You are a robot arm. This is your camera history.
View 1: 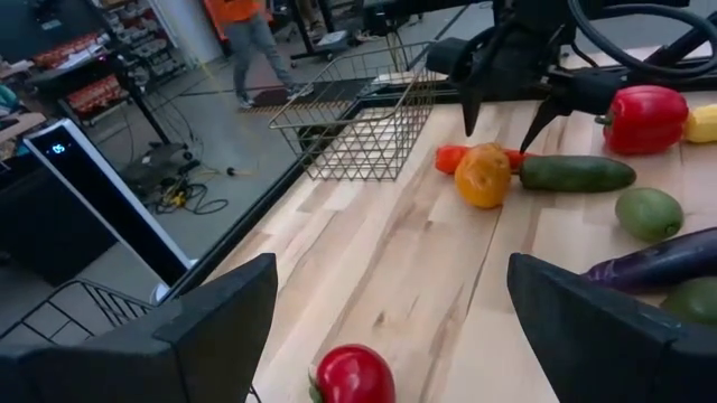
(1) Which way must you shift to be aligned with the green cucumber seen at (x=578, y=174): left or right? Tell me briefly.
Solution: Hmm, right.
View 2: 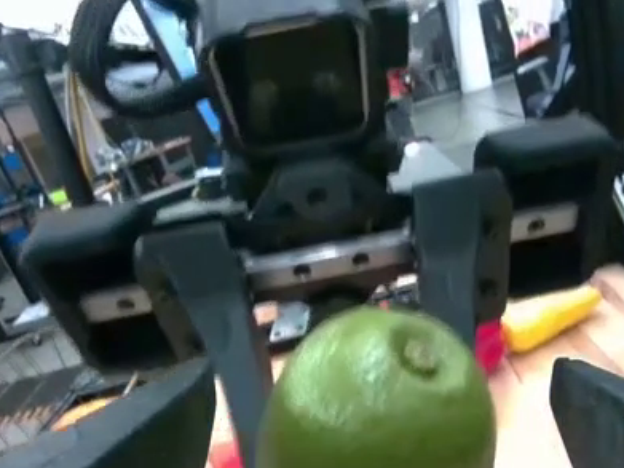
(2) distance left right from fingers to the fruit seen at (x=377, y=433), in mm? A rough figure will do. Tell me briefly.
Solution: 4 mm to the left or so.
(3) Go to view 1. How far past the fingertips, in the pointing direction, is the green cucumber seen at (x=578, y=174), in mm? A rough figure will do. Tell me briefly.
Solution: 318 mm more.
